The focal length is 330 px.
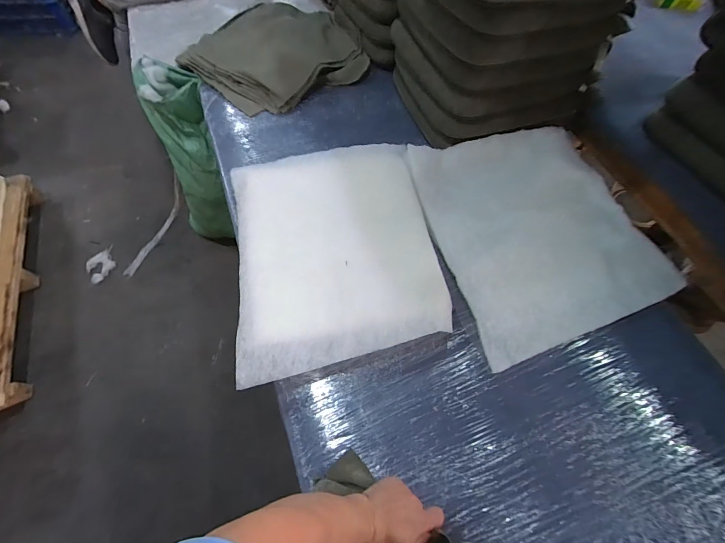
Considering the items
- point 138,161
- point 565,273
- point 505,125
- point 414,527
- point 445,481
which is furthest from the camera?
point 138,161

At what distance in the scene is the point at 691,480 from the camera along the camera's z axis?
1.882ft

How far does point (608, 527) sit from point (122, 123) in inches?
91.72

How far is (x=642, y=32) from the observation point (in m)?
1.079

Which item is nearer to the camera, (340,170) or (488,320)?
(488,320)

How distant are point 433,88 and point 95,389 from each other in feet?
5.141

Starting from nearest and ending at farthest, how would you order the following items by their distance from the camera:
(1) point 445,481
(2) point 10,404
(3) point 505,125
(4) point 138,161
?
(1) point 445,481, (3) point 505,125, (2) point 10,404, (4) point 138,161

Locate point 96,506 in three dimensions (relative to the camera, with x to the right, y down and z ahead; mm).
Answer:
(-875, 775, 1069)

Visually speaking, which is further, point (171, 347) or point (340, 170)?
point (171, 347)

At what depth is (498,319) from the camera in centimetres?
68.7

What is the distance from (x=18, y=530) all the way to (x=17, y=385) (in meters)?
0.451

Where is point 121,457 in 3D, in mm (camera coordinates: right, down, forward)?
(-843, 652, 1139)

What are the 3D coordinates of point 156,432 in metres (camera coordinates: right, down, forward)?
(-0.753, 0.587, 1.185)

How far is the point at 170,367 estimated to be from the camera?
1285mm

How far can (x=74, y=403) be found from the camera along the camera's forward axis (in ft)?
3.944

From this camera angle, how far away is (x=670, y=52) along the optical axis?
39.40 inches

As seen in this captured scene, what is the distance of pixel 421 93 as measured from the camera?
36.80 inches

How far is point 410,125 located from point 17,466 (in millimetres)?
1705

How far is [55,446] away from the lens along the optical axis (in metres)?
1.129

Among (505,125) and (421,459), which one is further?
(505,125)

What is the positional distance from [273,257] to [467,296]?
1.400 ft

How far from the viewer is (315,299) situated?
2.142 feet

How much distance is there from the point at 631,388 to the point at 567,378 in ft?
0.354
